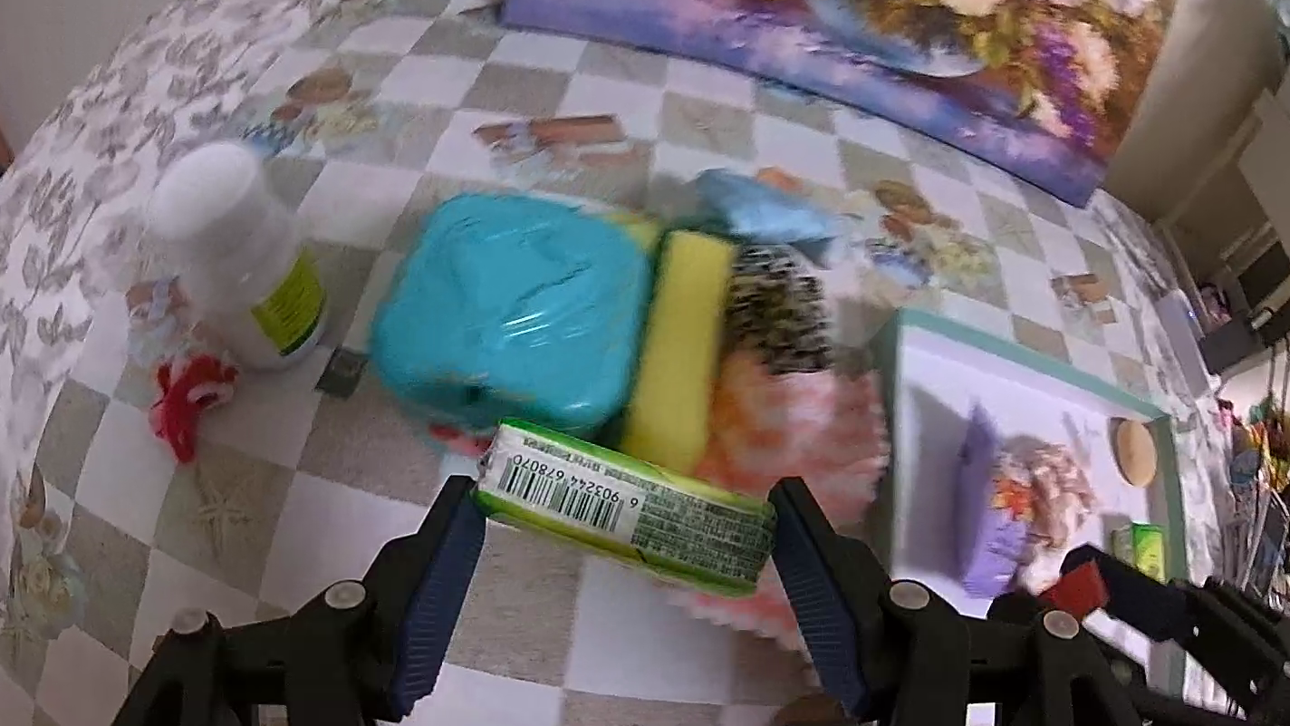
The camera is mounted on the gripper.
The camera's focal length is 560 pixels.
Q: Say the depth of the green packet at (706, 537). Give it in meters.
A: It's 0.11 m away.
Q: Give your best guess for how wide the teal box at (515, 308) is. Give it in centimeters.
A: Something like 8 cm.
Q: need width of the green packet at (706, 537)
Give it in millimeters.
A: It's about 20 mm across.
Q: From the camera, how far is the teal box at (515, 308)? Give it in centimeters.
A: It's roughly 17 cm from the lens.
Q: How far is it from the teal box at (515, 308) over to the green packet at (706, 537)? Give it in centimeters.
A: Just about 9 cm.
